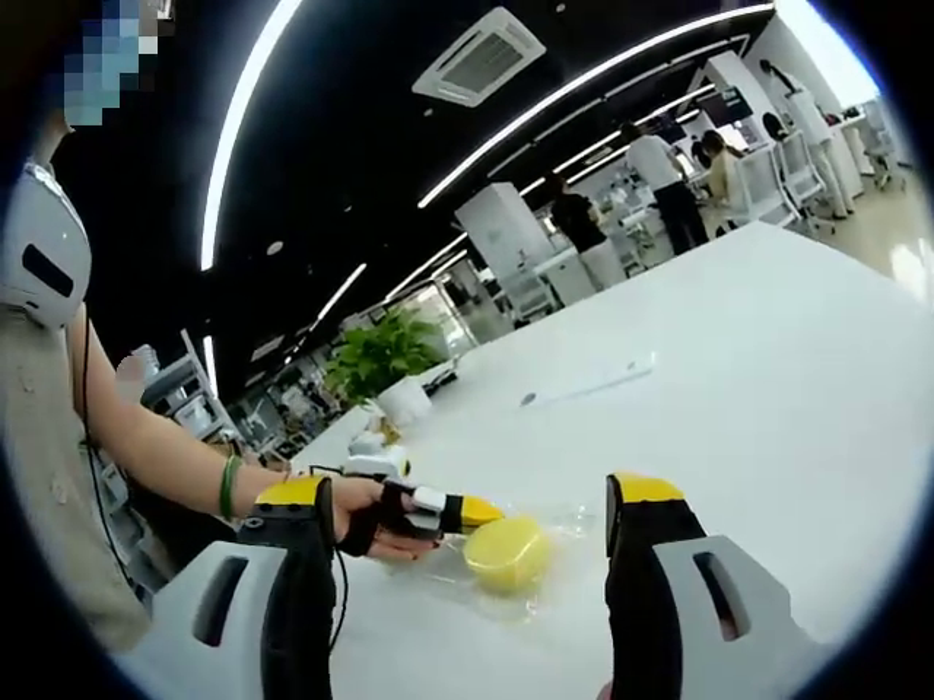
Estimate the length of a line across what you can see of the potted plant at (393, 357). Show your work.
Actual size: about 27.2 cm
Edges: (374, 398), (414, 315)
Size in the image = sqrt((414 - 374)^2 + (398 - 315)^2) = 92 px
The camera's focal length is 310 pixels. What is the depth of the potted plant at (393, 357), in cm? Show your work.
Depth = focal length * actual size / size in the image = 310 * 27.2 / 92 = 91.7 cm
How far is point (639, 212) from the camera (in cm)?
265.0
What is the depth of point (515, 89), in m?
2.40
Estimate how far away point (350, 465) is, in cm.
31.3
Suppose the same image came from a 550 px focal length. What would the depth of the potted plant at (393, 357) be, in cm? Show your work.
Depth = focal length * actual size / size in the image = 550 * 27.2 / 92 = 162.6 cm
